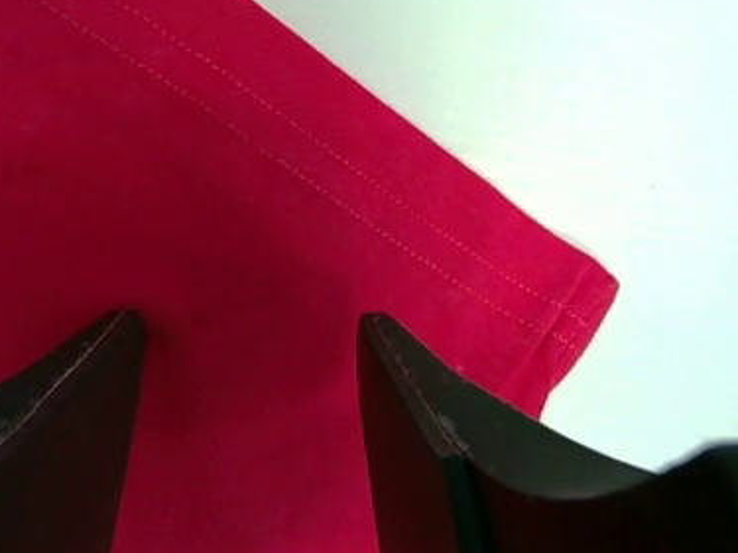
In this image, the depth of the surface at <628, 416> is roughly 21.2 centimetres.
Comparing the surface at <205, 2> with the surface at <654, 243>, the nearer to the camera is the surface at <205, 2>.
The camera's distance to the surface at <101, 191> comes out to 13.6 centimetres.
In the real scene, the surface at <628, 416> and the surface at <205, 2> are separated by 15.1 centimetres, point to point.
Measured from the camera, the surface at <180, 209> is 14.3 centimetres away.
